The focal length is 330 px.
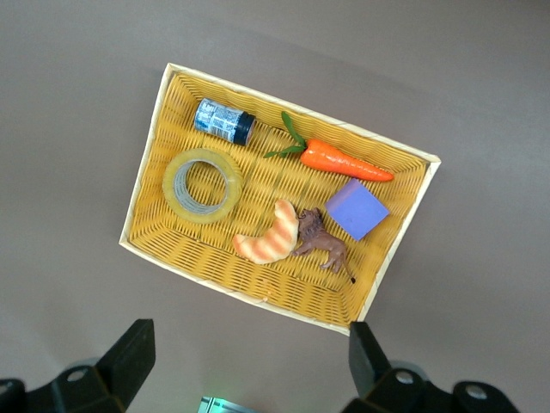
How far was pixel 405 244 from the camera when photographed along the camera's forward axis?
20.91 inches

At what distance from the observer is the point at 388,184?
20.02 inches

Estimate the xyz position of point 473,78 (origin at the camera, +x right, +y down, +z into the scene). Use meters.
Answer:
(0.282, -0.186, 0.475)

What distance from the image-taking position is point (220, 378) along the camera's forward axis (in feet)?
2.002

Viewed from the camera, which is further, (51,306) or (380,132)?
(51,306)

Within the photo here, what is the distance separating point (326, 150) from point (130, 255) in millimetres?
376

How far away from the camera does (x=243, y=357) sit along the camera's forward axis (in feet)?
1.959

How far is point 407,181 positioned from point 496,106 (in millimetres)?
172

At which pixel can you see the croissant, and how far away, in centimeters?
(271,237), 51.2 centimeters

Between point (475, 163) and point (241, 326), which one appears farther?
point (241, 326)

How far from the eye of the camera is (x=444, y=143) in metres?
0.496

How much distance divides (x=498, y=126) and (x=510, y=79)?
66 millimetres

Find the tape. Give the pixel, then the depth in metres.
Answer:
(204, 185), 0.536 metres

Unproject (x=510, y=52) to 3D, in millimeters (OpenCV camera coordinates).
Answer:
(329, -220, 465)

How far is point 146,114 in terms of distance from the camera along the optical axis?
0.521 metres

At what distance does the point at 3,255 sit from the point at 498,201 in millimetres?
842

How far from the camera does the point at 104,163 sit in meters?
0.542

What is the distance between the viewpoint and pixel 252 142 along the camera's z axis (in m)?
0.515

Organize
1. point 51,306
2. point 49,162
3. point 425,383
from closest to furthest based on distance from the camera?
point 425,383, point 49,162, point 51,306

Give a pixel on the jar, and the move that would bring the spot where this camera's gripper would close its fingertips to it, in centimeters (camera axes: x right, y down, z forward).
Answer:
(223, 121), offset (-6.3, -17.9, 29.6)
